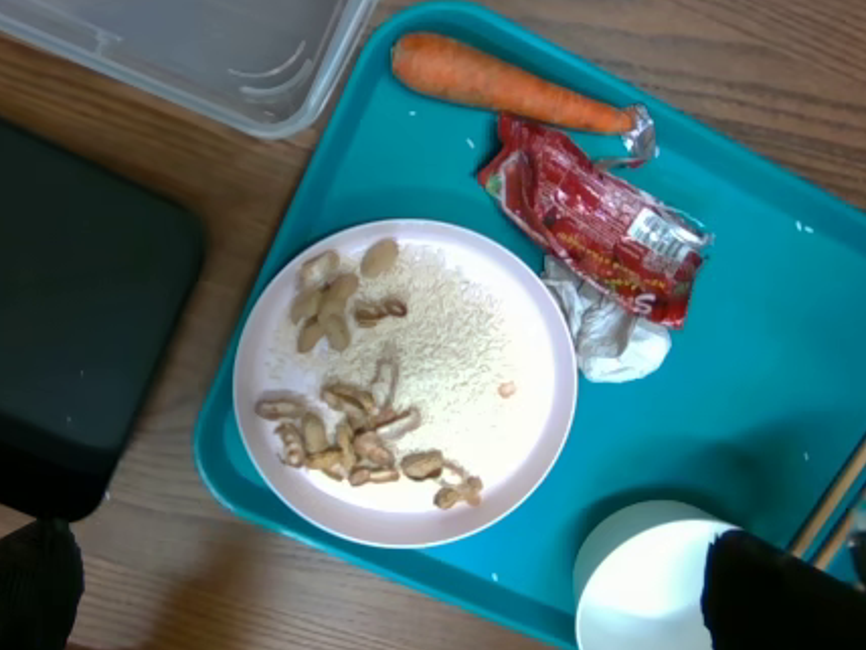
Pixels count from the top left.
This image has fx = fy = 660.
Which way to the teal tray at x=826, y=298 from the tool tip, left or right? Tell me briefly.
Going by the photo, right.
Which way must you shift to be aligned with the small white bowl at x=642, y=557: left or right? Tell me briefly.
Easy: right.
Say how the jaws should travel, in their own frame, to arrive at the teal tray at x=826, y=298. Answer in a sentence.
Go 0.250 m to the right, 0.081 m down and 0.275 m forward.
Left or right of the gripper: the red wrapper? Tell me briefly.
Looks like right.
